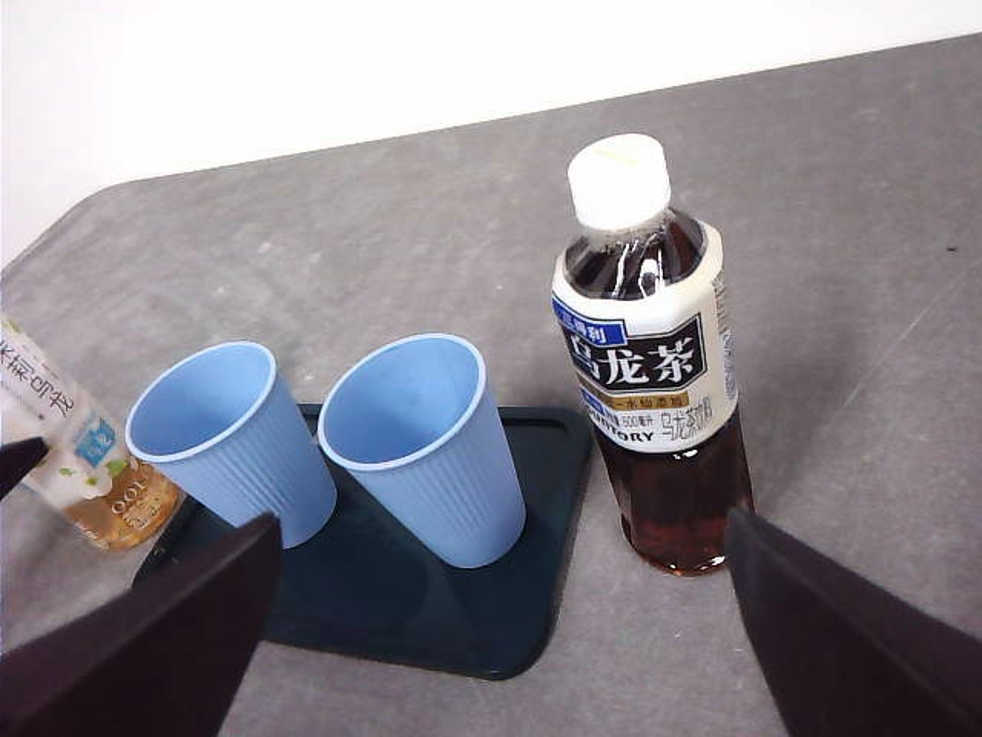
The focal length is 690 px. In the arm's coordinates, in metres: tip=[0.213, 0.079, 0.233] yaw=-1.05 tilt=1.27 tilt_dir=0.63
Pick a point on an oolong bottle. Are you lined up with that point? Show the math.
Oolong bottle: pixel (652, 360)
Spot straight below the gripper: below the image
Offset right in the image ~ 0.032 m
Offset up in the image ~ 0.105 m
Image right, in the arm's axes = (cos(yaw), sin(yaw)) = (cos(-1.05), sin(-1.05)) = (0.498, -0.867)
Image up, in the arm's axes = (-sin(yaw), cos(yaw)) = (0.867, 0.498)
Move = offset right * image right + offset up * image up = 0.032 * (0.498, -0.867) + 0.105 * (0.867, 0.498) = (0.107, 0.025) m
Goal = tip + move = (0.213, 0.079) + (0.107, 0.025) = (0.320, 0.104) m
Distance to move = sqrt(0.107**2 + 0.025**2) = 0.110 m
Lined up (within 0.02 m)? 0.110 >= 0.02, so no
